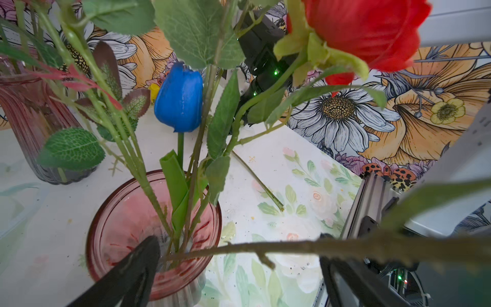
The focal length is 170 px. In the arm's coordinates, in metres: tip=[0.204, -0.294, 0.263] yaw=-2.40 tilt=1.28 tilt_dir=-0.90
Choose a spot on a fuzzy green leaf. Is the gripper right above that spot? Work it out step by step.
Fuzzy green leaf: at (217, 171)
Spot straight below the gripper: (240, 245)
Error right in the image ≈ -0.017 m
Error up in the image ≈ 0.043 m
Image right, in the arm's axes = (cos(yaw), sin(yaw)) = (cos(-2.40), sin(-2.40)) = (-0.737, -0.675)
Image up, in the arm's axes = (-sin(yaw), cos(yaw)) = (0.675, -0.737)
Move = error right · image right + error up · image up = -0.017 · (-0.737, -0.675) + 0.043 · (0.675, -0.737) = (0.042, -0.020) m
Target = tip + move = (0.204, -0.294) + (0.042, -0.020) = (0.246, -0.314) m
Distance to move = √(0.042² + (-0.020)²) = 0.047 m
Lined up (within 0.02 m)? 0.047 ≥ 0.02, so no
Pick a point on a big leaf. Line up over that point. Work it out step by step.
Big leaf: at (188, 19)
Spot straight below the gripper: (240, 245)
Error right in the image ≈ -0.047 m
Error up in the image ≈ 0.086 m
Image right, in the arm's axes = (cos(yaw), sin(yaw)) = (cos(-2.40), sin(-2.40)) = (-0.737, -0.675)
Image up, in the arm's axes = (-sin(yaw), cos(yaw)) = (0.675, -0.737)
Move = error right · image right + error up · image up = -0.047 · (-0.737, -0.675) + 0.086 · (0.675, -0.737) = (0.093, -0.032) m
Target = tip + move = (0.204, -0.294) + (0.093, -0.032) = (0.297, -0.326) m
Distance to move = √(0.093² + (-0.032)²) = 0.098 m
Lined up before the move (within 0.02 m)? 0.098 ≥ 0.02, so no
